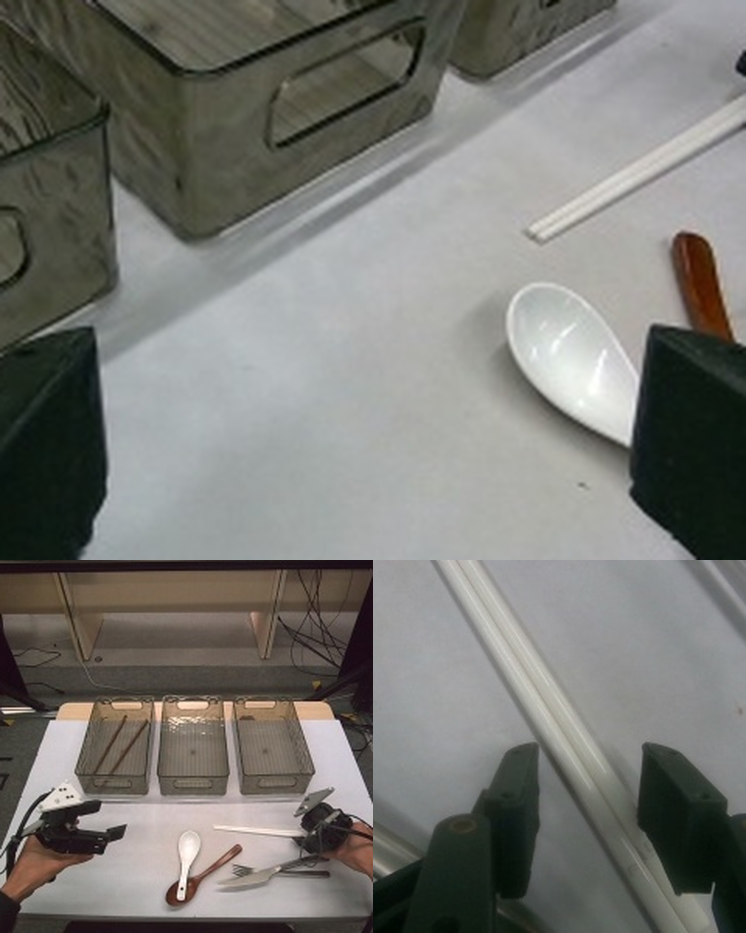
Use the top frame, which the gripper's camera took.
how far away is the brown wooden spoon at (704,282) from the camera in this shot
In cm, please. Answer in a sentence.
The brown wooden spoon at (704,282) lies at roughly 30.6 cm from the camera.

How far away does the white spoon at (574,357) sit from the point where this was shot? In cm, please. Answer in a sentence.
From the lens, the white spoon at (574,357) is about 25.9 cm away.

I'd like to know the distance between the brown wooden spoon at (704,282) and the surface at (155,388). In cm, please. Answer in a sentence.
The distance of the brown wooden spoon at (704,282) from the surface at (155,388) is about 22.2 cm.

What's the camera's distance to the surface at (155,388)? In cm, please. Answer in a sentence.
From the lens, the surface at (155,388) is about 23.1 cm away.

Between the surface at (734,474) and the surface at (704,161), which is further from where the shot was taken? Answer in a sentence.
Comparing the surface at (734,474) and the surface at (704,161), the more distant object is the surface at (704,161).

quick q: the surface at (72,401) farther from cam than the surface at (661,141)?
no

In this image, is the surface at (418,38) over 12 cm away from the camera?
yes

Depth estimate for the surface at (554,81), please. In cm, please. Answer in a sentence.
The estimated depth of the surface at (554,81) from the camera is 39.6 cm.

